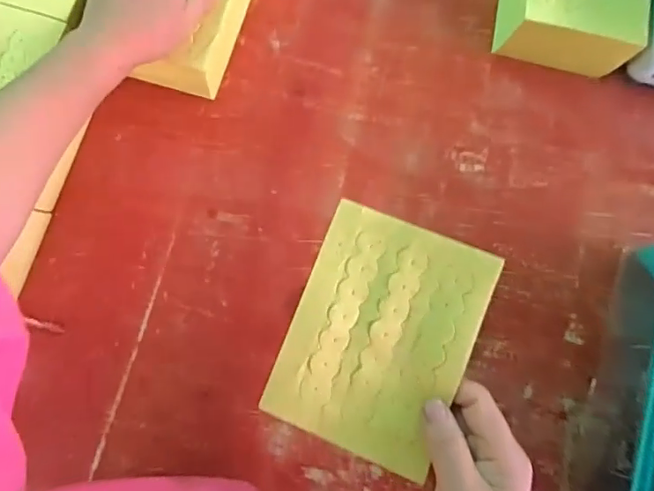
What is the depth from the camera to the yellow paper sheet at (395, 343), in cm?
35.1
